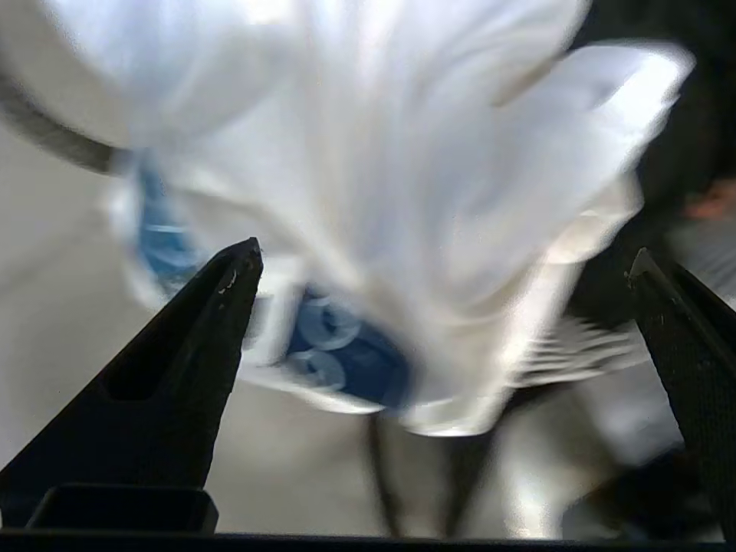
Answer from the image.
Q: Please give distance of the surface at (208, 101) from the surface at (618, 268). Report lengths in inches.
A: 9 inches
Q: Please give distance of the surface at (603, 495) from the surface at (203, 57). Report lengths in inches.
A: 17 inches
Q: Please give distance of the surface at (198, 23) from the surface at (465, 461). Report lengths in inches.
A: 14 inches
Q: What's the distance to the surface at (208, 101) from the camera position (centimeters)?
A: 17 centimeters
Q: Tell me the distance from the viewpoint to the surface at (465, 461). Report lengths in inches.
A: 16 inches
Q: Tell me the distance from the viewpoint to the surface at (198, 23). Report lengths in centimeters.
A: 17 centimeters
